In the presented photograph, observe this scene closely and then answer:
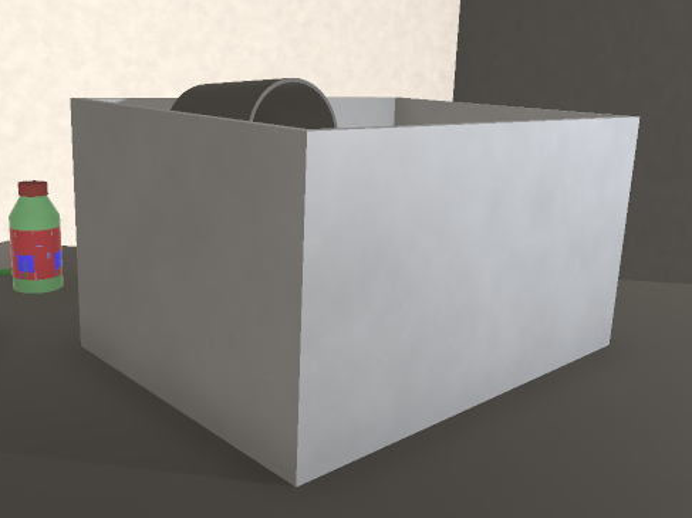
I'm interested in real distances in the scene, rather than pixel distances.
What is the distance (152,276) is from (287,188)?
17.9cm

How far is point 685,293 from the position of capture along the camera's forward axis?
3.053 ft

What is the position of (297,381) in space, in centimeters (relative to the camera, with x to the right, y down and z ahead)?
(-2.9, 7.3, 45.4)

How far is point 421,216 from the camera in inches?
19.68

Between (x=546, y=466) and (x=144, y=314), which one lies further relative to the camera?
(x=144, y=314)

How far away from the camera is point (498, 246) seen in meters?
0.571

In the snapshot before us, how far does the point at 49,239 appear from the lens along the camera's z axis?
2.661 feet

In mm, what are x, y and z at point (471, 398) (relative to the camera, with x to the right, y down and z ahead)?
(97, 108, 589)

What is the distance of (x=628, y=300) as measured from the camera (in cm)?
89.1

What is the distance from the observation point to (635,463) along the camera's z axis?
0.520 m

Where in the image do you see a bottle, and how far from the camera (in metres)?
(36, 240), 0.803 metres

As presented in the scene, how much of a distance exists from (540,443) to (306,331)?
0.678 feet

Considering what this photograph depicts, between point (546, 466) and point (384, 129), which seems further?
point (546, 466)

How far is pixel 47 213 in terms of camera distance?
80.7 cm

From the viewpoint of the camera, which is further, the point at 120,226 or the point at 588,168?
the point at 588,168

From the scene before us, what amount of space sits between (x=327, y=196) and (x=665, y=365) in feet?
1.381

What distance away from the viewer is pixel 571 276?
0.661 meters

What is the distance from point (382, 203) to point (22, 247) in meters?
0.499
